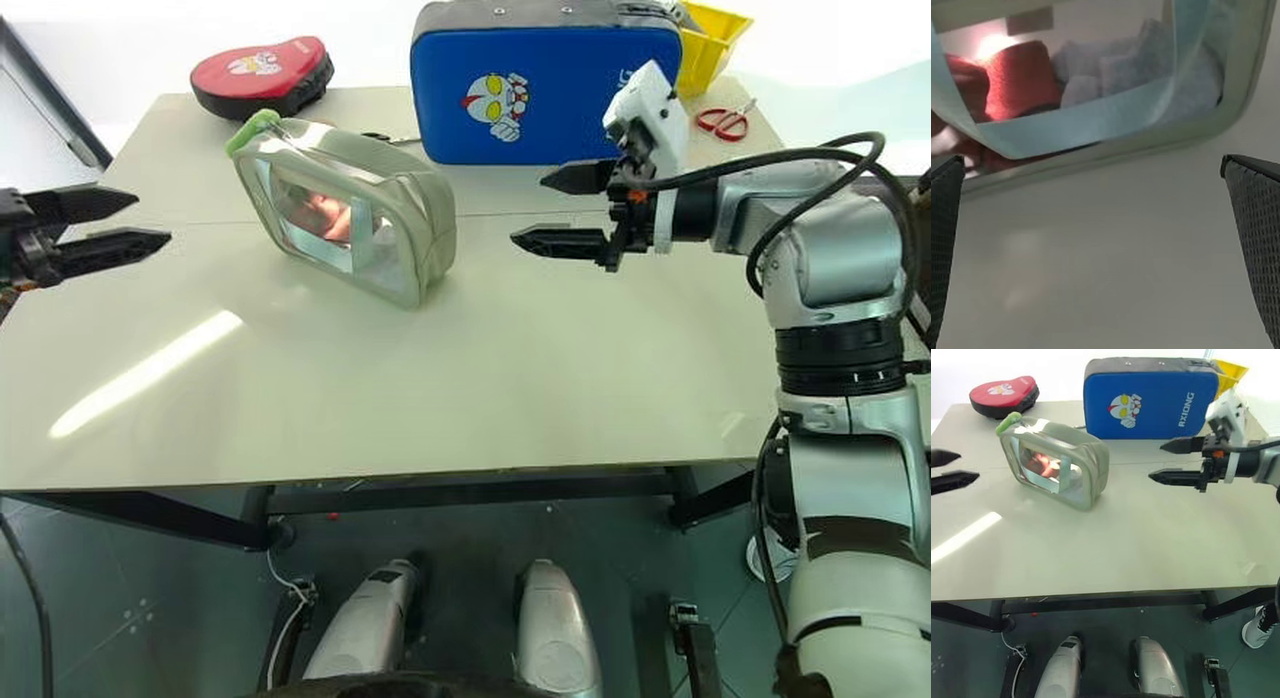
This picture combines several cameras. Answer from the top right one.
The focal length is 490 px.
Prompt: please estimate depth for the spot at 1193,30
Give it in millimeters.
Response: About 252mm.

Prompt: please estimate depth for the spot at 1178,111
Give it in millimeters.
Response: About 314mm.

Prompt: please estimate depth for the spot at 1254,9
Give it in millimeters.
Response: About 275mm.

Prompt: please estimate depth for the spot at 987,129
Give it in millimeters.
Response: About 268mm.

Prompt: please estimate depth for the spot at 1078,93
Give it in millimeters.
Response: About 305mm.

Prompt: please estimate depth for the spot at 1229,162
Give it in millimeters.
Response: About 108mm.

